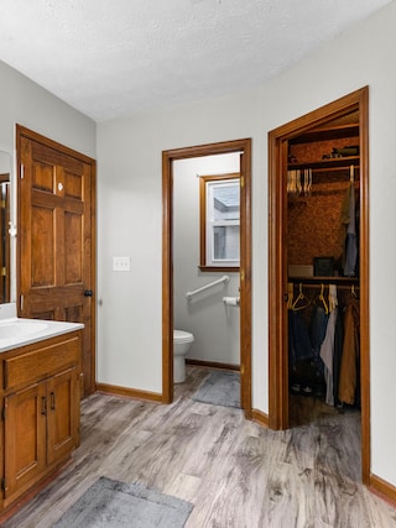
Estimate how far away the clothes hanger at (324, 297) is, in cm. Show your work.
Edges: (321, 284), (326, 314)
True span ≈ 26.8 cm
Span in pixels = √((326 - 321)² + (314 - 284)²) = 30 px
Focal length ≈ 350 px
Distance from the camera = focal length · true span / span in pixels = 350 · 26.8 / 30 = 312.7 cm
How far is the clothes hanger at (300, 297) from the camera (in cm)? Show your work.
Edges: (302, 283), (293, 310)
True span ≈ 25.5 cm
Span in pixels = √((302 - 293)² + (310 - 283)²) = 28 px
Distance from the camera = focal length · true span / span in pixels = 350 · 25.5 / 28 = 318.8 cm
